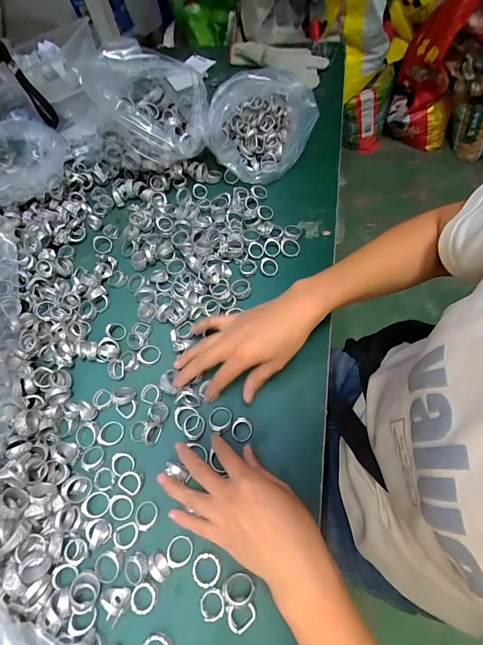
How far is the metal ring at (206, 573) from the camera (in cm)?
30.1
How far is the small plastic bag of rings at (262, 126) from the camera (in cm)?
49.7
